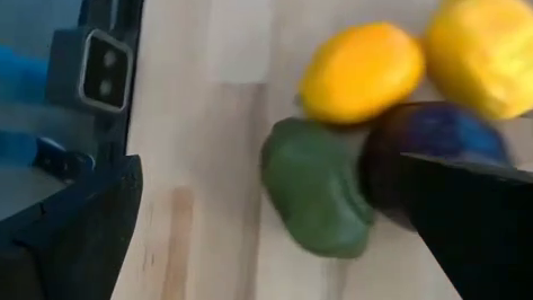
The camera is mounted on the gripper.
- Looking at this photo, what's the depth of the yellow lemon at x=490, y=51? [metres]
= 0.168
- how long is the orange-yellow fruit at x=361, y=72 actually, not in the image
[metres]
= 0.065
- Does the orange-yellow fruit at x=361, y=72 stretch wider than 0.08 meters?
= No.
- I need the actual distance from the orange-yellow fruit at x=361, y=72 to the dark purple plum at x=426, y=129, not the on-screen one. [metres]
= 0.039
- Find the distance between the orange-yellow fruit at x=361, y=72 and the camera. [metres]
= 0.177
- I want to know how far the dark purple plum at x=426, y=129 is from the camera. [metres]
= 0.164
